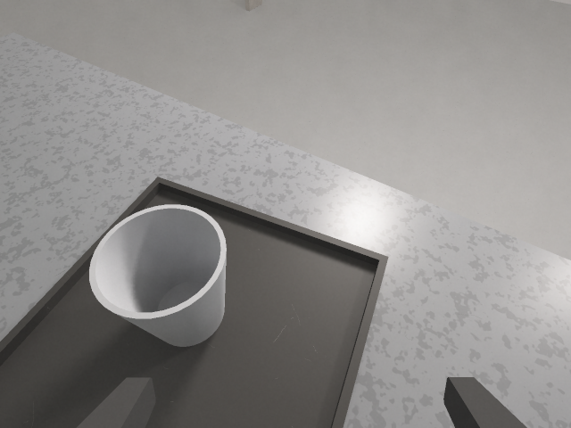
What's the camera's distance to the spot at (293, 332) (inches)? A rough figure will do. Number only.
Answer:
9
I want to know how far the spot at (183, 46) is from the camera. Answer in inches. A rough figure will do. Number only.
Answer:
99
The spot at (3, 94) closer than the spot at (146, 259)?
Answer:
No.
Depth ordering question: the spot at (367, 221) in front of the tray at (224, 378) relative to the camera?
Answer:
No.
